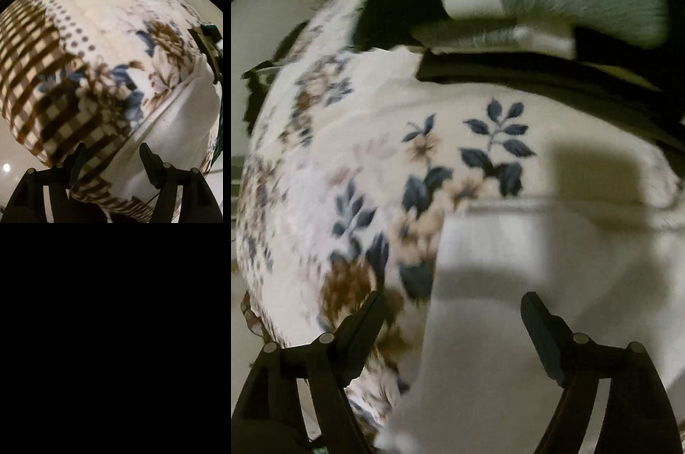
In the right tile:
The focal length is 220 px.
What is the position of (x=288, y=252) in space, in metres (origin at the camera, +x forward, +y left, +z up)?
(0.264, 0.274, -0.039)

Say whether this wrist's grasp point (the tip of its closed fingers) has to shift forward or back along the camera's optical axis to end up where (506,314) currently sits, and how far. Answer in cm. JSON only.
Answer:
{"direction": "forward", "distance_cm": 3.5}

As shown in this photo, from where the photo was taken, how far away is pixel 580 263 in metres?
0.146

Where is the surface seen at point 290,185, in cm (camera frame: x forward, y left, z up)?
(26.5, 27.2, 7.0)

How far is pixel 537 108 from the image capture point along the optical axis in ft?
0.503

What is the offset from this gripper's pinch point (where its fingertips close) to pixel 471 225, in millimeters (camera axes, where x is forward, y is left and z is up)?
(47, -13, 42)

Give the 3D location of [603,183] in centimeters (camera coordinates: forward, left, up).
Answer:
(13.9, -11.6, 3.5)

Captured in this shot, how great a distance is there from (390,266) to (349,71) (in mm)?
294

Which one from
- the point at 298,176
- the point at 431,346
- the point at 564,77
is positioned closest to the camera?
the point at 564,77

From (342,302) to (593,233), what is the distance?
27.5cm

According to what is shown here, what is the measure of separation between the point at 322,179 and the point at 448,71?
0.201 m

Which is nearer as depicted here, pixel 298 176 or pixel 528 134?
pixel 528 134

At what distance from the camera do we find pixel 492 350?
0.164 meters

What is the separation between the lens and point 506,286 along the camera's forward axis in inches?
6.42

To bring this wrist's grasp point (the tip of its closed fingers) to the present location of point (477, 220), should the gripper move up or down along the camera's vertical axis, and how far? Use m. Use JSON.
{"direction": "up", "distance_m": 0.045}

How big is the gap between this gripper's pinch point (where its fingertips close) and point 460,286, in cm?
4.9

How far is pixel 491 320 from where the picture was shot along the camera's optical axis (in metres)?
0.167

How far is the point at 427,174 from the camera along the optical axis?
0.188 metres

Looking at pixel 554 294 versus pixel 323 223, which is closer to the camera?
pixel 554 294

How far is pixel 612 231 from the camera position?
0.460ft

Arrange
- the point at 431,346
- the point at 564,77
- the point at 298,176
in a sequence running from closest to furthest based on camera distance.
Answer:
the point at 564,77
the point at 431,346
the point at 298,176

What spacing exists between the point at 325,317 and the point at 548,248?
0.937 ft

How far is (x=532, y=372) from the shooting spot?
0.148m

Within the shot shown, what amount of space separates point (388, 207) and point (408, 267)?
61 mm

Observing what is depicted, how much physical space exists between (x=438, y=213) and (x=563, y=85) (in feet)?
0.522

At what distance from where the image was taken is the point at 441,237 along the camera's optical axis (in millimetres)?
184
